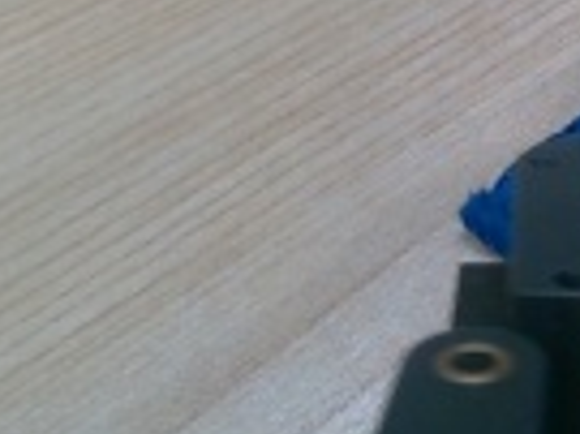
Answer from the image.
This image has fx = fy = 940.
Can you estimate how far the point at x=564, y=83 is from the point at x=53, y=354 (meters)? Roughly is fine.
0.07 meters.
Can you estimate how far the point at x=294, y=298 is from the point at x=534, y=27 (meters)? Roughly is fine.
0.05 meters.
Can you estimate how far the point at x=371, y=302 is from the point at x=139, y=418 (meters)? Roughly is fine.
0.03 meters.
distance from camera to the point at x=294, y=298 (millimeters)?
117 millimeters.
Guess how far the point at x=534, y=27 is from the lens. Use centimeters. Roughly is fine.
13 centimeters.
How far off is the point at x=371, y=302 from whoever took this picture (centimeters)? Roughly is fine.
11 centimeters.
